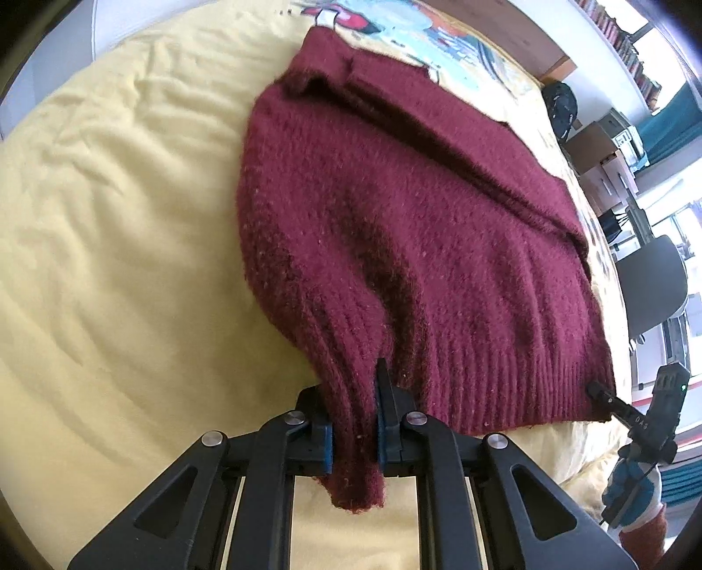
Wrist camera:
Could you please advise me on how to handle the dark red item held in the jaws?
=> Grip it gently and lift it slowly so the knit doesn't snag or stretch.
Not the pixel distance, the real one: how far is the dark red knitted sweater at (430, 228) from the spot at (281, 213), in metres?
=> 0.108m
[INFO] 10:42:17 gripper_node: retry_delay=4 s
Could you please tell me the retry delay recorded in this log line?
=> The retry delay is 4 s.
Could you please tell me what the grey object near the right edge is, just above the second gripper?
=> It appears to be a grey chair.
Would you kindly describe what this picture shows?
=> A black two-jawed gripper pinches part of a dark red knitted garment lying on a yellow bed cover, while another gripper held by a gloved hand reaches its far edge.
